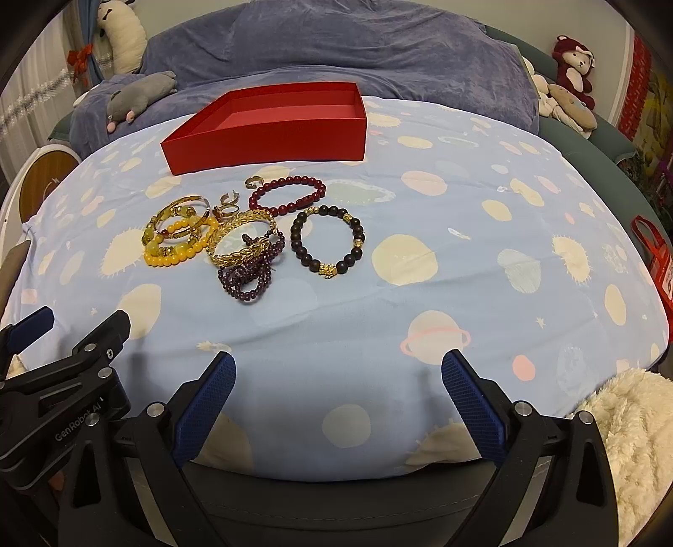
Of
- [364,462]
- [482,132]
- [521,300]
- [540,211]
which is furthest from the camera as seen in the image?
[482,132]

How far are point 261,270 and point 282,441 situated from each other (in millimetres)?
105

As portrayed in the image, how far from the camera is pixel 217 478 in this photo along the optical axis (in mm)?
101

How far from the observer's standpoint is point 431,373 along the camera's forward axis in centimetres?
13.2

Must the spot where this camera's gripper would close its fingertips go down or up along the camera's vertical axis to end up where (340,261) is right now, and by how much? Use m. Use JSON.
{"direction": "up", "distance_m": 0.051}

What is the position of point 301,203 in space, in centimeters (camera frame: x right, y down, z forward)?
(-3.0, -6.6, 20.9)

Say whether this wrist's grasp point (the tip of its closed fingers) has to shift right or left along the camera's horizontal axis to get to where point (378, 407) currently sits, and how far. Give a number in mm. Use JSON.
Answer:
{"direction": "right", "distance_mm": 20}

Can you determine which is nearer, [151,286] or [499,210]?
[151,286]

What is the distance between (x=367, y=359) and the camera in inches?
5.42

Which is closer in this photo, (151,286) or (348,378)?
(348,378)

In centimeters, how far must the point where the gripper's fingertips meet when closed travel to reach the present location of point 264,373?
4.2

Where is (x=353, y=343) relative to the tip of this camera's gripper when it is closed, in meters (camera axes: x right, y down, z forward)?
(0.008, -0.003, 0.014)

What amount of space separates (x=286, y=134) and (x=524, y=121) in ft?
3.847

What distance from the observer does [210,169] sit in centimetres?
26.2

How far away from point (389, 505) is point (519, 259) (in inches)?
8.06

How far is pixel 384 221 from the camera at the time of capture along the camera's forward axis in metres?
0.203

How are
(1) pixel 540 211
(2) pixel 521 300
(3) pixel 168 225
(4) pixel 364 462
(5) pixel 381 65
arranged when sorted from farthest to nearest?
(5) pixel 381 65 > (1) pixel 540 211 > (3) pixel 168 225 > (2) pixel 521 300 > (4) pixel 364 462

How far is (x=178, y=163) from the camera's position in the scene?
24.9 cm

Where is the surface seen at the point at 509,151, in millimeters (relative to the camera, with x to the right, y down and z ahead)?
(289, -222, 328)

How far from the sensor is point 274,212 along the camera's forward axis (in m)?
0.205

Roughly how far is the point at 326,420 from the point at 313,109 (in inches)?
18.01

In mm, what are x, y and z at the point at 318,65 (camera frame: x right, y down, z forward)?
(-92, -1030, 908)

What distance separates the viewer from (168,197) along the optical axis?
0.234 m

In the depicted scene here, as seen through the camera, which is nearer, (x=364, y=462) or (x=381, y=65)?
(x=364, y=462)

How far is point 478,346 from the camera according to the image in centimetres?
14.0

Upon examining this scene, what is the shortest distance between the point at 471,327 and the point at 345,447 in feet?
0.337

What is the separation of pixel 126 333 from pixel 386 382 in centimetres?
15.6
